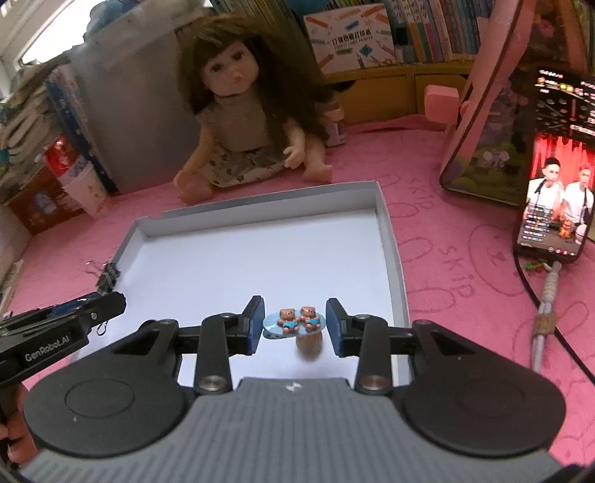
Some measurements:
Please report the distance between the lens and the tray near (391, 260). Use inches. 8.4 in
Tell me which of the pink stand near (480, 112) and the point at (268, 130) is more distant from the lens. the point at (268, 130)
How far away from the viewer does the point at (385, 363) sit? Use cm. 6.4 cm
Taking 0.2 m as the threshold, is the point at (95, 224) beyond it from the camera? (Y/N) Y
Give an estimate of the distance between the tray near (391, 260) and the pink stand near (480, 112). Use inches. 6.2 in
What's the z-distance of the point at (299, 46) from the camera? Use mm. 296 mm
